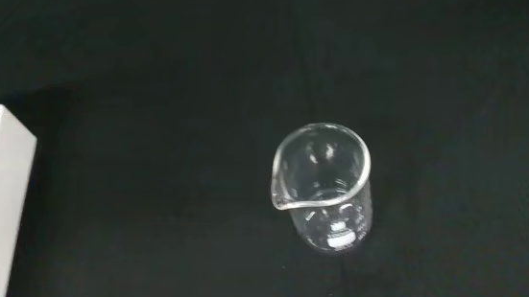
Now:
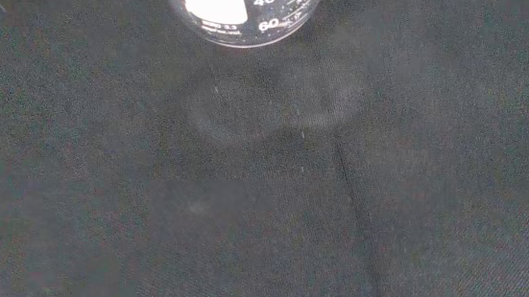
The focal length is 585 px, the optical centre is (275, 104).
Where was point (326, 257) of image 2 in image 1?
out of view
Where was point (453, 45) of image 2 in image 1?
[424, 235]
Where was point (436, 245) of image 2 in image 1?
out of view
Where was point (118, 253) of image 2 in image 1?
out of view
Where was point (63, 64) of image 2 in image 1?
[203, 249]
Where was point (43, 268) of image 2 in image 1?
out of view
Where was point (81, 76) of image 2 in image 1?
[213, 256]
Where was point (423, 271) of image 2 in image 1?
out of view
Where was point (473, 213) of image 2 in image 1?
out of view
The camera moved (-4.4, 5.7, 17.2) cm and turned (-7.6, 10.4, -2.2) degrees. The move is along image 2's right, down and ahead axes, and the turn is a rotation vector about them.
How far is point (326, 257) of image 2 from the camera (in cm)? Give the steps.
Match in image 1: out of view, so can't triangulate
Depth ≈ 18.5 cm
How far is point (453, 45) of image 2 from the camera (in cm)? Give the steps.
Match in image 1: (424, 235)
Lens distortion: small
With the camera's turn undone = (424, 235) rotated by (7.6, -10.4, 2.2) degrees = (309, 156)
Parallax in x = 309 − 453 = -144 px
Pixels from centre = 309 − 275 = 34 px
Depth = (focal length × move right − pixels from centre × move ahead) ÷ parallax = (585 × (-4.4) − 34 × 17.2) ÷ (-144) = (-2574 − 584.8) ÷ (-144) = -3158.8 ÷ (-144) = 21.9 cm
